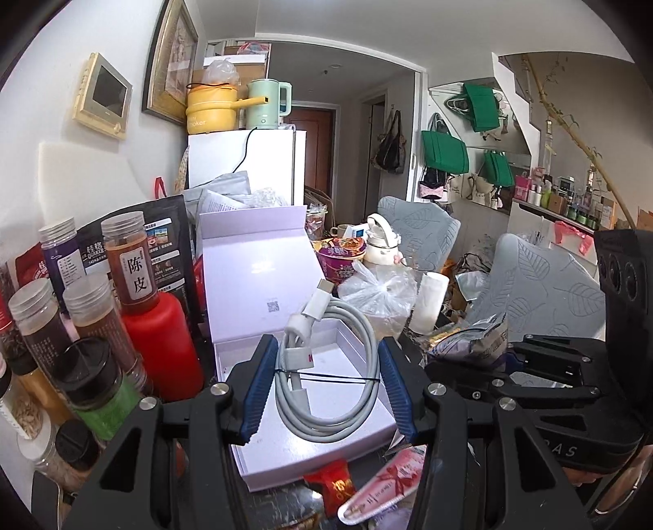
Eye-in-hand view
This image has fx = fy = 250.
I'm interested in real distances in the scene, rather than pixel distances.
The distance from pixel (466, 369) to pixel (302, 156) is 107.6cm.
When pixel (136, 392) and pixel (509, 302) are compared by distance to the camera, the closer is pixel (136, 392).
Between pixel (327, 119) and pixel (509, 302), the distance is 389.2cm.
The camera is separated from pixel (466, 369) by 11.4cm.
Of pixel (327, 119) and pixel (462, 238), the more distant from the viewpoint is pixel (327, 119).
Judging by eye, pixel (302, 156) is 100.7cm from the camera.
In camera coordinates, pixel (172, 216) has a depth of 34.2cm.
